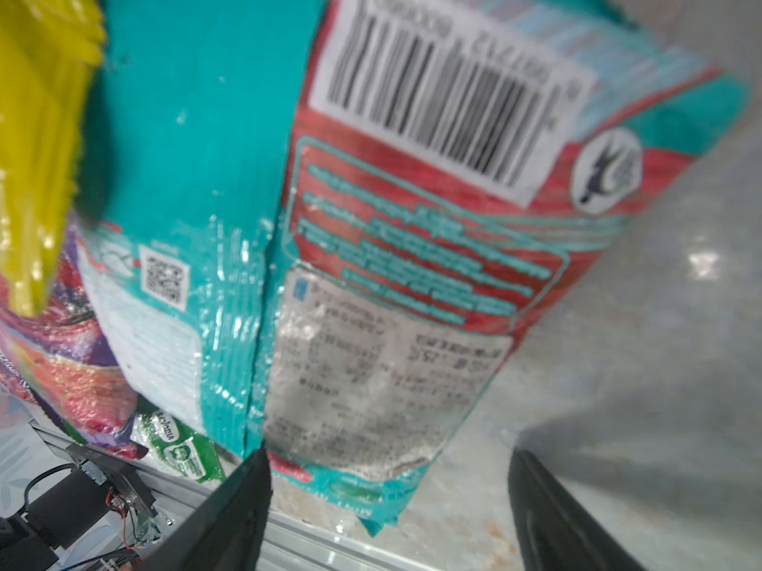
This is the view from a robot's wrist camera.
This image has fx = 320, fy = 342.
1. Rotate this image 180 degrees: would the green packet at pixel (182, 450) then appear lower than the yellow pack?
no
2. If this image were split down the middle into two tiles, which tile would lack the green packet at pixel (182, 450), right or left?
right
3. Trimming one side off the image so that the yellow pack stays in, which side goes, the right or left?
right
